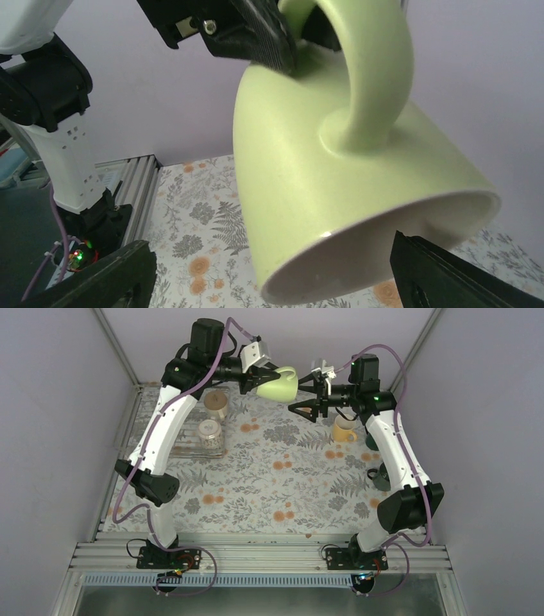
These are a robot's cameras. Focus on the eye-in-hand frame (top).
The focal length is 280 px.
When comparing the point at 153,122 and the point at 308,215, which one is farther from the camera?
the point at 153,122

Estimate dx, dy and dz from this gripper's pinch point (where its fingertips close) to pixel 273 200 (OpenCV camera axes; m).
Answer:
(-0.002, -0.021, -0.015)

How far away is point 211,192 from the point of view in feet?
2.258

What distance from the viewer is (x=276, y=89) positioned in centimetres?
9.8

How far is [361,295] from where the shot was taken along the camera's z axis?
454 millimetres

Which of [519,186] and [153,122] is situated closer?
[519,186]

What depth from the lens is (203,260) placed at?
53.7 cm

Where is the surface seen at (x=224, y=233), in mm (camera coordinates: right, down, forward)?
(-105, 163, 585)

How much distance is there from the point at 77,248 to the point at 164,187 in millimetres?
231

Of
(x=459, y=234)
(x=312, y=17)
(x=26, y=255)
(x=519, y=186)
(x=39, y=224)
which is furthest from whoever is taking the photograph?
(x=39, y=224)

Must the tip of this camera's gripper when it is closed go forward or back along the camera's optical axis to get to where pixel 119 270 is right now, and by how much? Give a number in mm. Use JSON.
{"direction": "back", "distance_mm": 19}

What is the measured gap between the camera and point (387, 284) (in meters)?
0.462

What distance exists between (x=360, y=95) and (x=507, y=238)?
62.7 cm

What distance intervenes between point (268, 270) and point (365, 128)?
0.154 feet

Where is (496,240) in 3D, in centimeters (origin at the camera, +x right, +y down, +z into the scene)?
(41.4, 15.5, 50.4)

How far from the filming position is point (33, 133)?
36.9 cm

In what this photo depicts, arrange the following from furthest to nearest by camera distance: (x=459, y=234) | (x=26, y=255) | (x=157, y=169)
(x=157, y=169), (x=26, y=255), (x=459, y=234)

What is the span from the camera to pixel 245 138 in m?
0.104

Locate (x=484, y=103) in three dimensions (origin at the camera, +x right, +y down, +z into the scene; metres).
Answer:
(0.399, -0.101, 0.513)

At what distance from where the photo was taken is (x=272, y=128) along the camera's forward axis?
0.090 metres

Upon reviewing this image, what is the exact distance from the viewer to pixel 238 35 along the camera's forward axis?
121 millimetres

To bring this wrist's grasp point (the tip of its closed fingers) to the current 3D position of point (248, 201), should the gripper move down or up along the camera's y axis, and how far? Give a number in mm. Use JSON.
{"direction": "up", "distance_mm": 18}

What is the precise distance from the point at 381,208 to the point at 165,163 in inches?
34.82

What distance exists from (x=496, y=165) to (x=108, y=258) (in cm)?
63.9

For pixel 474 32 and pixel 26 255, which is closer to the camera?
pixel 474 32

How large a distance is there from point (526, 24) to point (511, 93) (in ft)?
0.349

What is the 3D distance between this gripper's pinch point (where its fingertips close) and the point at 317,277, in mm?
42
